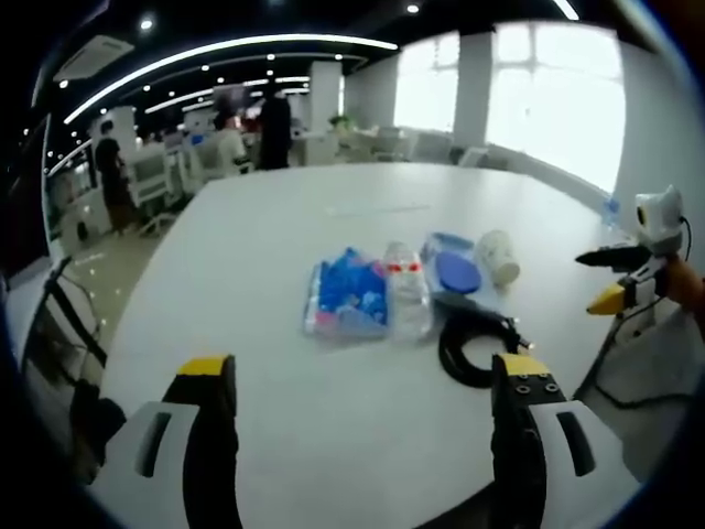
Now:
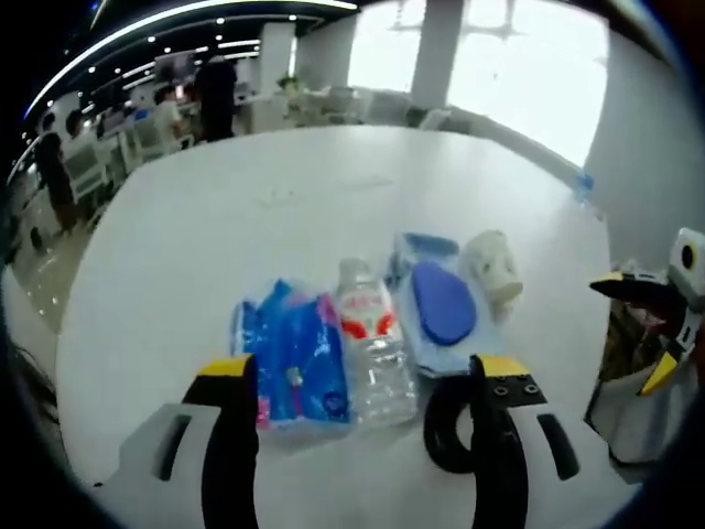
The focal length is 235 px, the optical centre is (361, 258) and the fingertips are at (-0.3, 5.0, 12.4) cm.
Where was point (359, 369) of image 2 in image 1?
[396, 297]
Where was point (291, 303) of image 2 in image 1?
[354, 264]
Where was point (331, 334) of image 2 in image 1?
[379, 282]
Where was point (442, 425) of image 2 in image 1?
[452, 346]
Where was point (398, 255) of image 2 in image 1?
[428, 244]
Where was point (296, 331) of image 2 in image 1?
[355, 283]
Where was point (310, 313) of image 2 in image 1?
[364, 273]
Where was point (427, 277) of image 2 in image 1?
[447, 258]
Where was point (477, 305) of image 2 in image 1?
[482, 278]
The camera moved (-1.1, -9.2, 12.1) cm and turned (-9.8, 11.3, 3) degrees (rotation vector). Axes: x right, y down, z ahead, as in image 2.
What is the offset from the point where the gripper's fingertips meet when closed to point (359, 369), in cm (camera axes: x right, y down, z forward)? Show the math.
Same point in image 1: (396, 297)
Lens distortion: too large to triangulate
Estimated depth ~ 17.3 cm
Right of the camera ~ -0.2 cm
Down from the camera ~ 8.9 cm
From the fingertips = (right, down, depth) - fingertips = (-0.2, 8.9, 17.3) - (-0.3, 5.0, 12.4) = (0.1, 3.9, 4.9) cm
Is that point where the fingertips would close? no
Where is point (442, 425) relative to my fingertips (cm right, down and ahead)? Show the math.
Same point in image 1: (452, 346)
Lens distortion: too large to triangulate
Estimated depth ~ 15.4 cm
Right of the camera ~ 6.9 cm
Down from the camera ~ 14.3 cm
From the fingertips = (right, down, depth) - fingertips = (6.9, 14.3, 15.4) - (-0.3, 5.0, 12.4) = (7.2, 9.3, 3.0) cm
Is that point where the fingertips would close? no
